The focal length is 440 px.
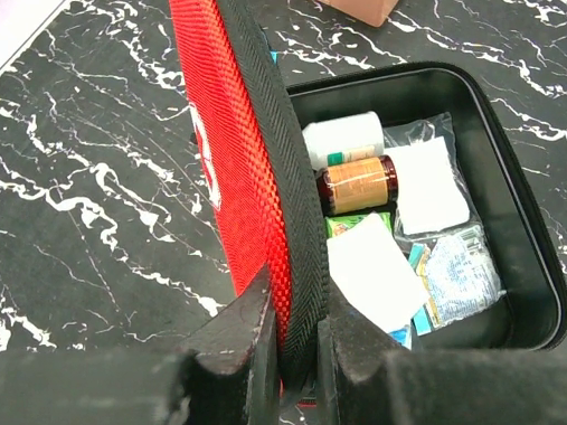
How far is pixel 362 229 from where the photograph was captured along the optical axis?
1.214 feet

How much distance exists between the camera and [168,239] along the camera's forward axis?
43.1cm

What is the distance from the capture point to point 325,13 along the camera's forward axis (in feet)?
1.661

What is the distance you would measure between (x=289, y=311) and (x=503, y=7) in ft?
1.745

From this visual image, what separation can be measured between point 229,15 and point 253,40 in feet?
0.035

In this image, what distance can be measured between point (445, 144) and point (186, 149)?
0.850 ft

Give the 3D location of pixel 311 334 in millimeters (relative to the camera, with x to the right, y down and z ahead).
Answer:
(7, 29, 102)

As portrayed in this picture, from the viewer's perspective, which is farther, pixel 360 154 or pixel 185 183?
pixel 185 183

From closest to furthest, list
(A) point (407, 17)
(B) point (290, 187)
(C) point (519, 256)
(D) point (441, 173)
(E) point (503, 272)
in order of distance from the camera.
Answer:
(B) point (290, 187)
(C) point (519, 256)
(E) point (503, 272)
(D) point (441, 173)
(A) point (407, 17)

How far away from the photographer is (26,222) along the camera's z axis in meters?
0.449

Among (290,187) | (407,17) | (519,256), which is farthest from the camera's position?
(407,17)

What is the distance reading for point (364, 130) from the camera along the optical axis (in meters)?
0.393

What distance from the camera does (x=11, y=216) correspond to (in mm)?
452

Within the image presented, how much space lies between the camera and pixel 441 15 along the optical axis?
494 mm

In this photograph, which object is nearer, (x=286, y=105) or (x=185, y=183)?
(x=286, y=105)

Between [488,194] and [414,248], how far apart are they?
7.8 cm

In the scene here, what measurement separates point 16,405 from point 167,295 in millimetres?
397

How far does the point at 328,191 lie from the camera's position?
1.250ft

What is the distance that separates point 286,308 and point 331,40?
450 mm

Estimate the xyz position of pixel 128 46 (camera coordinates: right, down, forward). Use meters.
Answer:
(-0.177, -0.190, 0.511)

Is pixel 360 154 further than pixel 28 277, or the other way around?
pixel 28 277

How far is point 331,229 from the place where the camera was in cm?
38.6

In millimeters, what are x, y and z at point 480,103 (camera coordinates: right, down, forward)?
(162, -90, 354)
